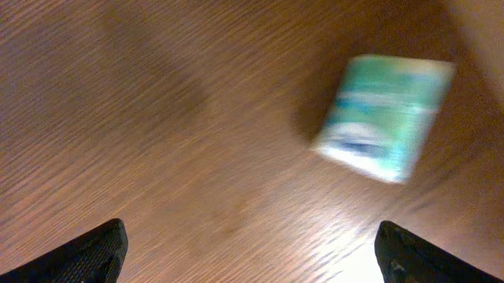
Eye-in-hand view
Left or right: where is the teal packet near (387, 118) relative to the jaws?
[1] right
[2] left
[1]
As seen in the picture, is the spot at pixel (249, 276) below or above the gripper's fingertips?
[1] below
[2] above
[1]
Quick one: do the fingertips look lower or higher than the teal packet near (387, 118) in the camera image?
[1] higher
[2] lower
[2]
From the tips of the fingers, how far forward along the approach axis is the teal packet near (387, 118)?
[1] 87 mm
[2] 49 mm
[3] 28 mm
[1]
